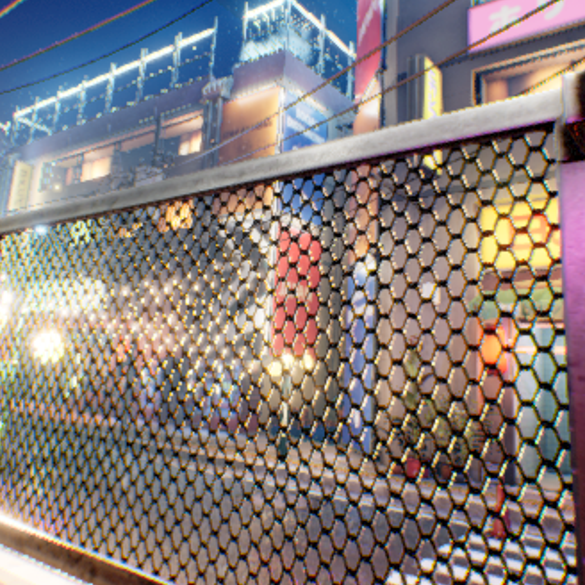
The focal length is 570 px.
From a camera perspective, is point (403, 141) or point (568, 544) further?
point (568, 544)

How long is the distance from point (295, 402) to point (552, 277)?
10.0 metres

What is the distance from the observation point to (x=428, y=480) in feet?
35.1

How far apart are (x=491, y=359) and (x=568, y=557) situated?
14.0ft

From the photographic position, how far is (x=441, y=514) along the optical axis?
29.4 feet

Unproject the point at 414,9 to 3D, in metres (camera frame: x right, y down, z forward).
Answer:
(2.94, -6.82, 13.14)

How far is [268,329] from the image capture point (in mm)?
17942

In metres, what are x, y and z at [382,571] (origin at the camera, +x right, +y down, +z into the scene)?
(0.93, 2.84, 6.20)

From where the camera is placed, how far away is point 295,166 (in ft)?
4.76

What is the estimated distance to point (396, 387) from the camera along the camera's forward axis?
12132 mm

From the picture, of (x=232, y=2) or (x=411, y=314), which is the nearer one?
(x=411, y=314)

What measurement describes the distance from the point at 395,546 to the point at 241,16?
3841 cm

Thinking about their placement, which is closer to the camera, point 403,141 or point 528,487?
point 403,141

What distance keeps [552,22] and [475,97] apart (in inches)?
78.7

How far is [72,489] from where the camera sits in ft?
30.0

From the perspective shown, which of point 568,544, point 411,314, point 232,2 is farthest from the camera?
point 232,2

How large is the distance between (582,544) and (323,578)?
544cm

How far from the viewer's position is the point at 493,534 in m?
7.93

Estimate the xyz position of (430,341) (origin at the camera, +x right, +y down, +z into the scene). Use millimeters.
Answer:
(2825, 948, 11816)

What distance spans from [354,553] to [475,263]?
6.66 metres

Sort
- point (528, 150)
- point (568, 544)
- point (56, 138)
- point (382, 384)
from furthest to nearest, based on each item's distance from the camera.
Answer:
point (56, 138), point (382, 384), point (568, 544), point (528, 150)

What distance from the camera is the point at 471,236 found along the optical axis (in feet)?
38.0

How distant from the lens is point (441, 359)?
1164cm
